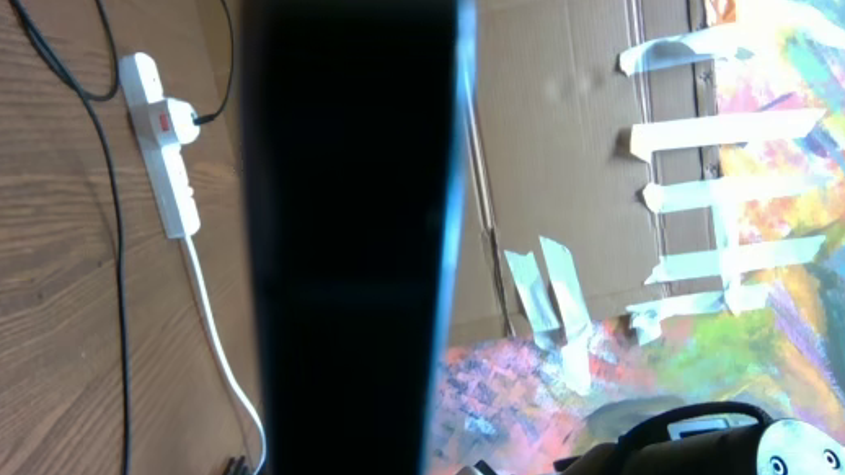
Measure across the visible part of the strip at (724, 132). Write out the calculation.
Real size ~ 33.3 cm
Edges: (629, 144), (816, 122)
Apparent size = sqrt((816 - 629)**2 + (144 - 122)**2) = 188 px
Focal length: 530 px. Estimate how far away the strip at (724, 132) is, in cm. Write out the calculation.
Distance = focal length * real size / apparent size = 530 * 33.3 / 188 = 93.9 cm
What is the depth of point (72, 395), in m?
0.38
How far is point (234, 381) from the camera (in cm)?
70.5
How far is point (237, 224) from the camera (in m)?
0.89
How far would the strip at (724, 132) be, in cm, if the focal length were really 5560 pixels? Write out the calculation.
Distance = focal length * real size / apparent size = 5560 * 33.3 / 188 = 984.8 cm
